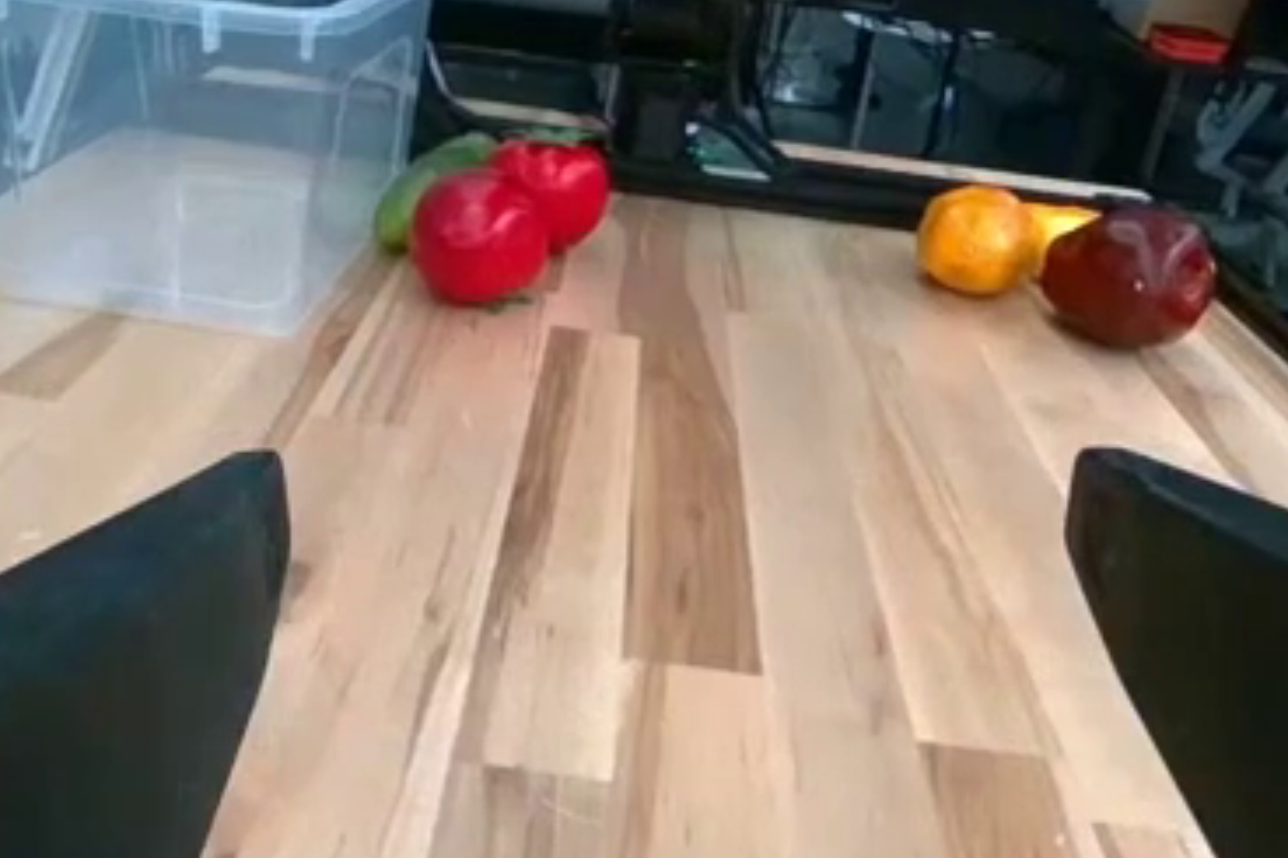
1. how far apart the round orange fruit at pixel column 978, row 229 and the red tomato at pixel column 481, row 229
around 0.292 m
2. Estimate the round orange fruit at pixel column 978, row 229's real width, not how big it looks in the image.
around 0.068 m
3. What would you say the width of the red tomato at pixel column 481, row 229 is?
around 0.066 m
4. From where the camera stands, is the round orange fruit at pixel column 978, row 229 or the red tomato at pixel column 481, row 229 closer?
the red tomato
